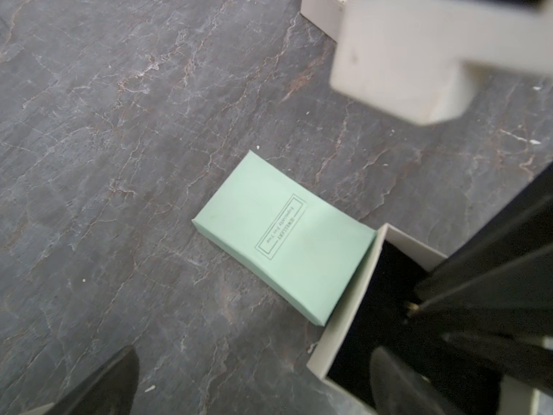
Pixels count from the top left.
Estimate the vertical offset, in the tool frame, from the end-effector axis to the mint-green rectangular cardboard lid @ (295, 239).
2.4 cm up
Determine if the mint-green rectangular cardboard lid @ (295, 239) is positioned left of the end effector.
no
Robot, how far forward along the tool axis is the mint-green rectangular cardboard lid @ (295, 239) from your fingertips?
4.0 cm
